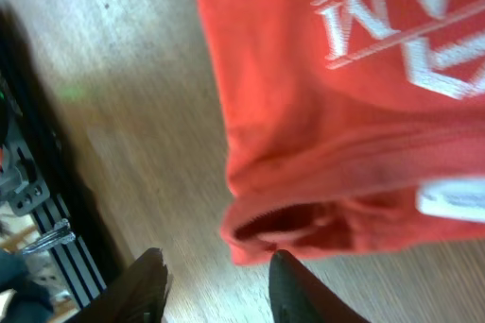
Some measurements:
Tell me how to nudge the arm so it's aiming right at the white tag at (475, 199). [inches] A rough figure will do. Right by 4 in, then up by 0 in
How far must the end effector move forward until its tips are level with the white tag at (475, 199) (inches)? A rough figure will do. 1 in
